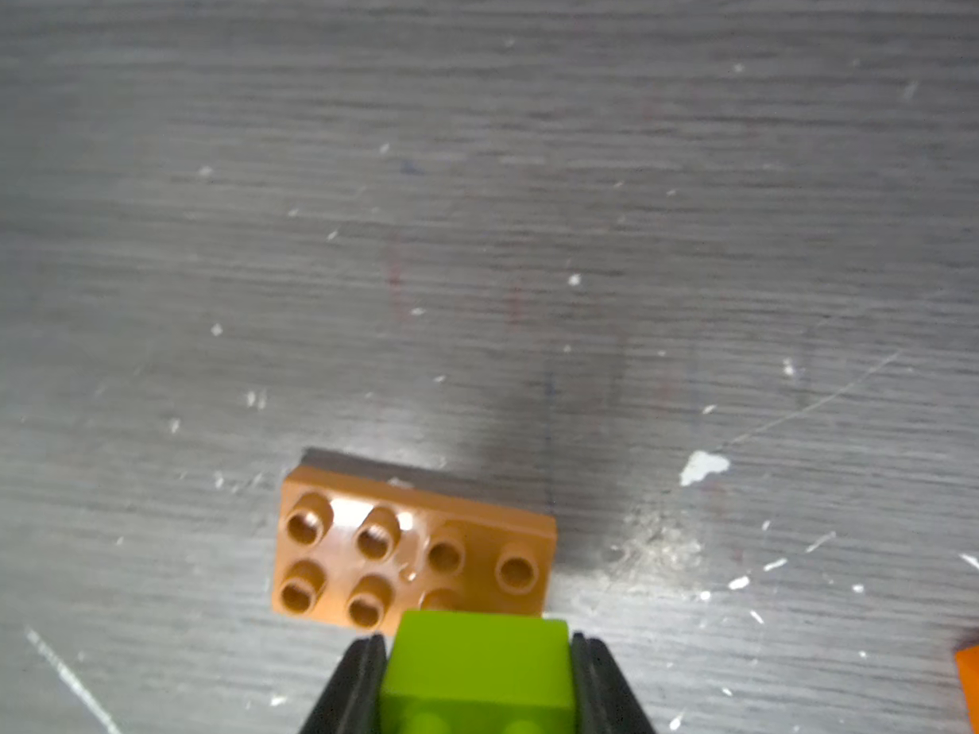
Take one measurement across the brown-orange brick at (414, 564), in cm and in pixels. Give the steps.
Physical span ≈ 5.9 cm
Opposite edges: (277, 536), (545, 591)
Span in the image = √((545 − 277)² + (591 − 536)²) = 274 px
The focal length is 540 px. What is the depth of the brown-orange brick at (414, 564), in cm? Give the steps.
Distance from the camera = focal length × physical span ÷ span in the image = 540 × 5.9 ÷ 274 = 11.6 cm
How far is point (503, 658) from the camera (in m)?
0.09
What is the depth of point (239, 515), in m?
0.13
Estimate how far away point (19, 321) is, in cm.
13.1
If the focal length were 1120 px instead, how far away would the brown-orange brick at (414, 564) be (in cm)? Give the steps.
Distance from the camera = focal length × physical span ÷ span in the image = 1120 × 5.9 ÷ 274 = 24.1 cm
